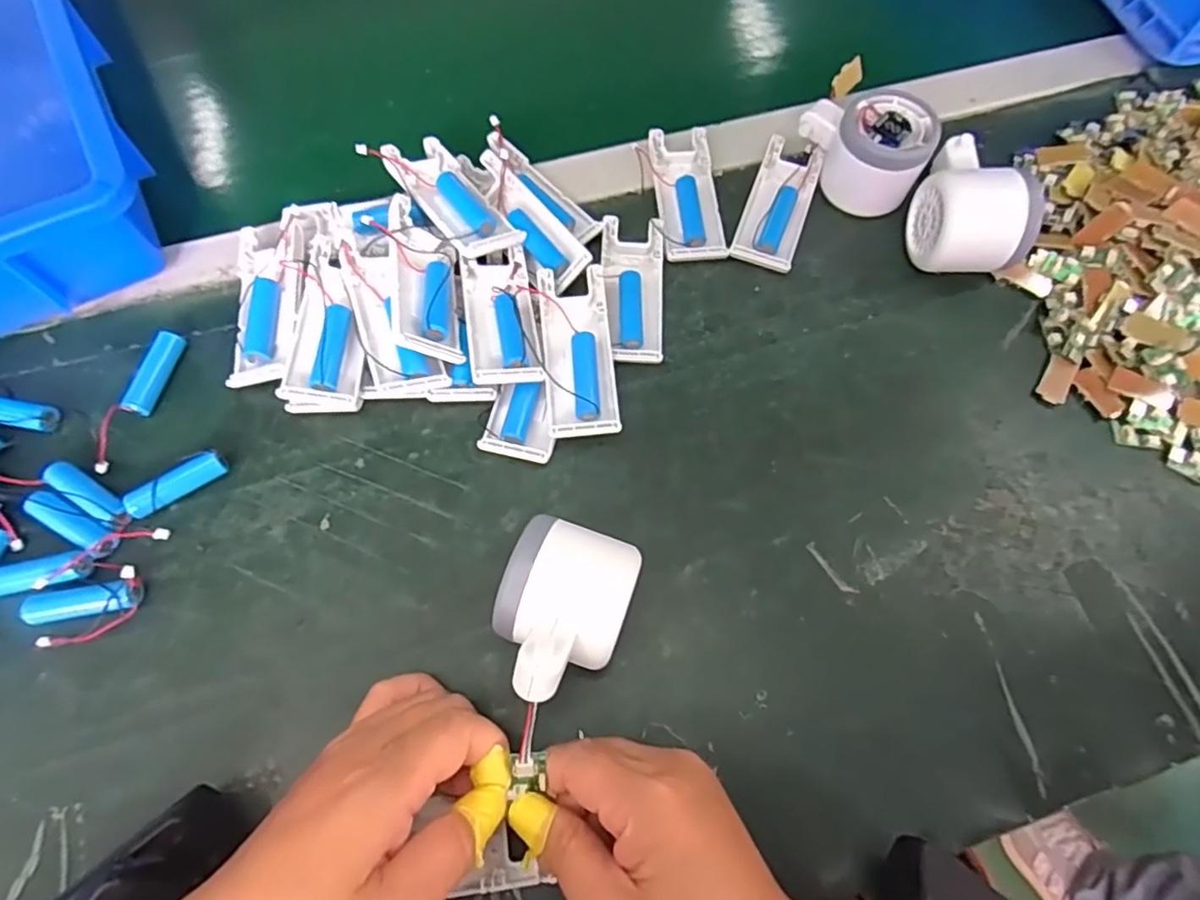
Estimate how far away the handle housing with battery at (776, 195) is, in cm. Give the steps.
Edge pixels: (817, 147), (775, 272)
True size ≈ 8.7 cm
Size in the image = √((817 - 775)² + (272 - 147)²) = 132 px
Focal length ≈ 630 px
Depth = focal length · true size / size in the image = 630 · 8.7 / 132 = 41.5 cm
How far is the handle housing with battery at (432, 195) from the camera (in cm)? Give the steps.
Edge pixels: (355, 146), (522, 242)
True size ≈ 11.9 cm
Size in the image = √((522 - 355)² + (242 - 146)²) = 193 px
Depth = focal length · true size / size in the image = 630 · 11.9 / 193 = 38.8 cm
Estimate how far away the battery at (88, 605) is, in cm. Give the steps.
Edge pixels: (19, 612), (142, 592)
True size ≈ 6.1 cm
Size in the image = √((142 - 19)² + (612 - 592)²) = 125 px
Depth = focal length · true size / size in the image = 630 · 6.1 / 125 = 30.7 cm
